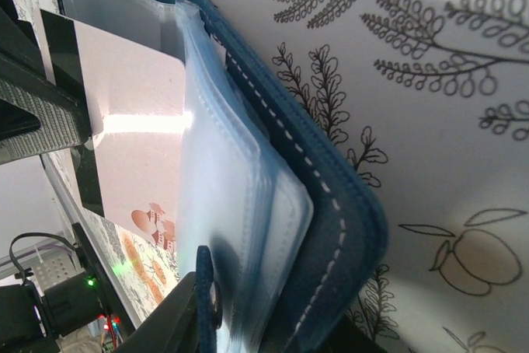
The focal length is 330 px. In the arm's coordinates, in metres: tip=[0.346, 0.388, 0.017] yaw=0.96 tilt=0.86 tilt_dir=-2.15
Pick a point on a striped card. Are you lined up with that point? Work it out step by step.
Striped card: pixel (136, 135)
Spot straight below the gripper: (252, 288)
Error right in the image ≈ -0.048 m
Error up in the image ≈ 0.035 m
Image right, in the arm's axes = (cos(yaw), sin(yaw)) = (cos(0.96), sin(0.96)) = (0.574, 0.819)
Image up, in the arm's axes = (-sin(yaw), cos(yaw)) = (-0.819, 0.574)
Move = error right × image right + error up × image up = -0.048 × (0.574, 0.819) + 0.035 × (-0.819, 0.574) = (-0.056, -0.019) m
Goal = tip + move = (0.346, 0.388) + (-0.056, -0.019) = (0.290, 0.369) m
Distance to move = √((-0.056)² + (-0.019)²) = 0.059 m
Lined up (within 0.02 m)? 0.059 ≥ 0.02, so no
